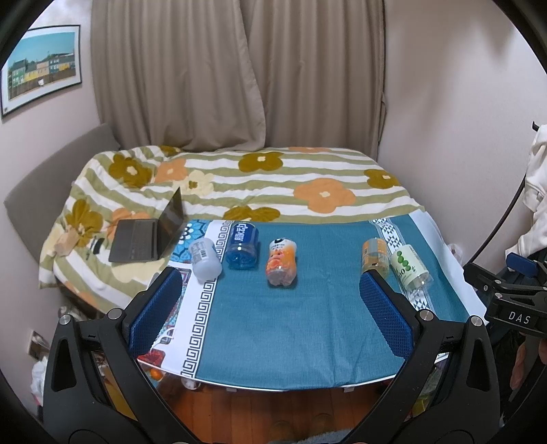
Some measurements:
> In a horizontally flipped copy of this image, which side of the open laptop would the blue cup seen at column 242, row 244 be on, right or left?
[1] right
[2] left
2
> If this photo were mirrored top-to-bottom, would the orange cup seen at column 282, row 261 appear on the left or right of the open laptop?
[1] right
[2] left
1
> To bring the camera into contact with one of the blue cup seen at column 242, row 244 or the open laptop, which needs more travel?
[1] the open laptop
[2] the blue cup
1
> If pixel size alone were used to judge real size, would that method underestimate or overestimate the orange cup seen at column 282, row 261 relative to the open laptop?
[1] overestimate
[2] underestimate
1
